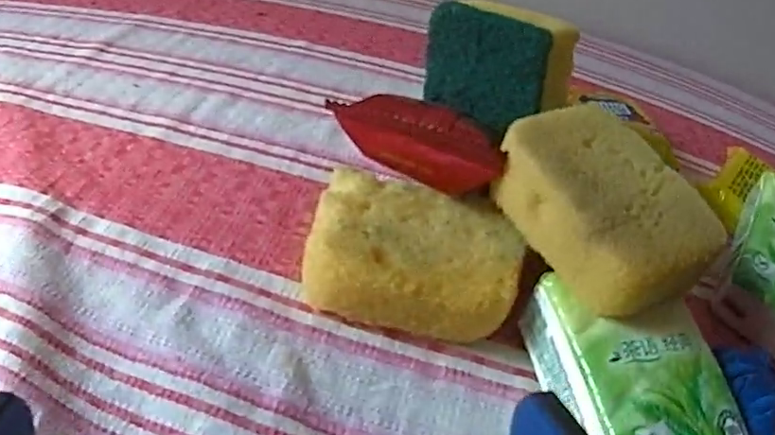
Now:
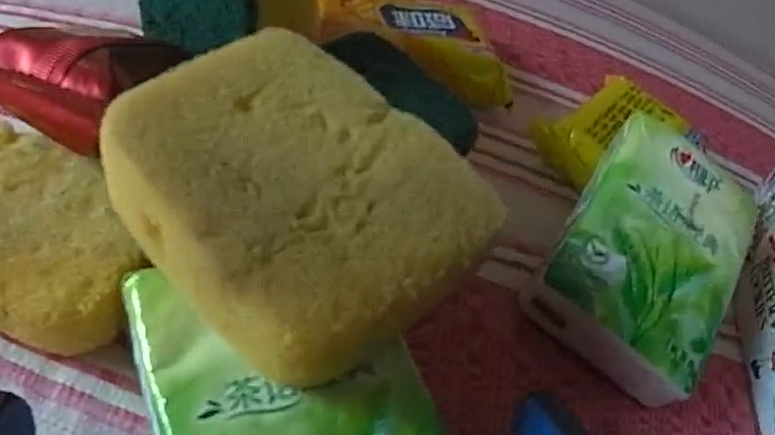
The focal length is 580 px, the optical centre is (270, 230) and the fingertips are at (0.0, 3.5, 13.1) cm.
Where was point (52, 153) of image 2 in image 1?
[421, 194]
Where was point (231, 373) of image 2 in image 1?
[621, 338]
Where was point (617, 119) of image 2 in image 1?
[746, 179]
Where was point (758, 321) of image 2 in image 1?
out of view
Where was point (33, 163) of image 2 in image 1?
[411, 201]
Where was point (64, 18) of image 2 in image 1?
[327, 92]
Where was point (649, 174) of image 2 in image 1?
out of view
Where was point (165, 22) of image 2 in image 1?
[453, 99]
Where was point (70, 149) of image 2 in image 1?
[439, 191]
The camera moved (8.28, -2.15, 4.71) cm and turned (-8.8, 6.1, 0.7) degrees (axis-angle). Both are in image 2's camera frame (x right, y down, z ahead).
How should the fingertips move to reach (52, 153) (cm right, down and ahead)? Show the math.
Same point in image 1: (421, 194)
Lens distortion: small
Corrected for the turn = (421, 194) rotated by (8.8, -6.1, -0.7) degrees = (358, 103)
Parallax in x = 358 − 52 = 306 px
Pixels from centre = 358 − 270 = 88 px
Depth = (focal length × move right − pixels from centre × move ahead) / parallax = (580 × 8.28 − 88 × 4.71) / 306 = (4802.4 − 414.48) / 306 = 4387.92 / 306 = 14.3 cm
Right of the camera ≈ -5.7 cm
Down from the camera ≈ -2.0 cm
From the fingertips = (right, down, depth) − fingertips = (-5.7, -2.0, 14.3) − (0.0, 3.5, 13.1) = (-5.7, -5.5, 1.2) cm
Between the fingers? no
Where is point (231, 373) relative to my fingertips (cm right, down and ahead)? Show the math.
Same point in image 1: (621, 338)
Lens distortion: too large to triangulate
Depth by eye ≈ 10.2 cm
Right of the camera = (x − centre x) × depth / focal length = (231 − 270) × 10.2 / 580 = -0.7 cm
Down from the camera = (y − centre y) × depth / focal length = (373 − 230) × 10.2 / 580 = 2.5 cm
From the fingertips = (right, down, depth) − fingertips = (-0.7, 2.5, 10.2) − (0.0, 3.5, 13.1) = (-0.7, -1.0, -2.9) cm
Between the fingers? maybe
